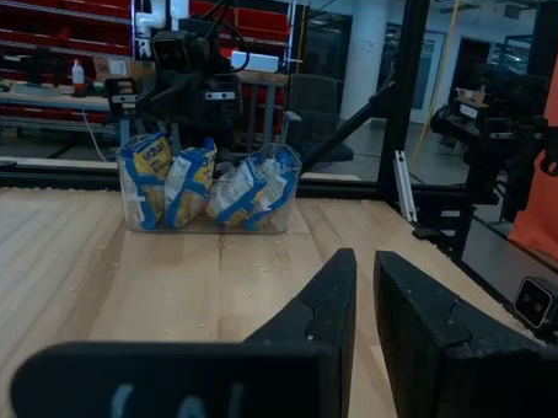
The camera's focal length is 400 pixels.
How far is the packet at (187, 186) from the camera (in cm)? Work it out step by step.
True size ≈ 12.0 cm
Edges: (177, 227), (197, 147)
Size in pixels = √((197 - 177)² + (227 - 147)²) = 82 px
Distance from the camera = focal length · true size / size in pixels = 400 · 12.0 / 82 = 58.5 cm
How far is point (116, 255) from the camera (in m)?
0.486
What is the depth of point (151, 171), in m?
0.566
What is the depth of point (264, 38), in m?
4.650
